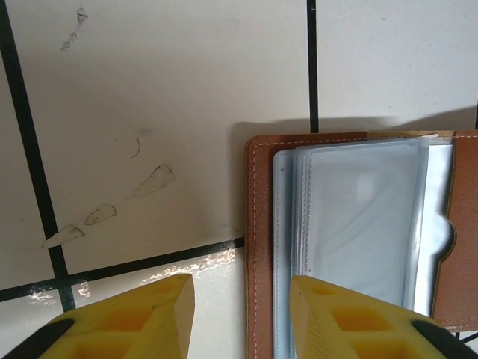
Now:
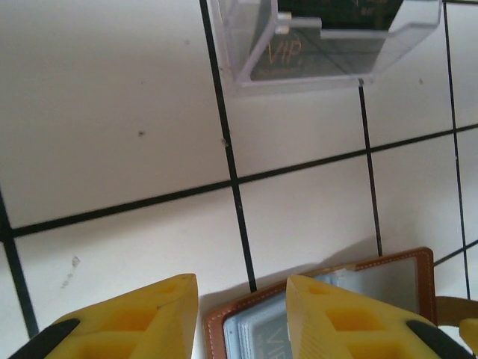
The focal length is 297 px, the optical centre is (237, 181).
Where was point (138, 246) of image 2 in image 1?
[168, 18]
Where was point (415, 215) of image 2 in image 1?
out of view
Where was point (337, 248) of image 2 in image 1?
[427, 112]
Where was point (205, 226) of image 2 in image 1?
[263, 19]
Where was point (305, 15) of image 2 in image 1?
out of view
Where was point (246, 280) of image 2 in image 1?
[306, 118]
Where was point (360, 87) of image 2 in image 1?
out of view
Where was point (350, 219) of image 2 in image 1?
[450, 76]
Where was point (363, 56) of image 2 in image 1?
out of view
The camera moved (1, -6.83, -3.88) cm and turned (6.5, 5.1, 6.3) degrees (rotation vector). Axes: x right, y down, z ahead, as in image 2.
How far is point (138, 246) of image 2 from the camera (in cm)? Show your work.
Same point in image 1: (168, 18)
Lens distortion: small
With the camera's turn undone = (168, 18) rotated by (-6.5, -5.1, -6.3) degrees = (129, 65)
Parallax in y = 65 - 246 = -181 px
Pixels from centre = 65 - 181 = -116 px
Depth = (focal length * move down - pixels from centre * move ahead) / parallax = (297 * (-6.83) - (-116) * (-3.88)) / (-181) = (-2028.51 - 450.08) / (-181) = -2478.59 / (-181) = 13.7 cm
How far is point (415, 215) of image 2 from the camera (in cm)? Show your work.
Same point in image 1: out of view, so can't triangulate
Depth: about 22.0 cm
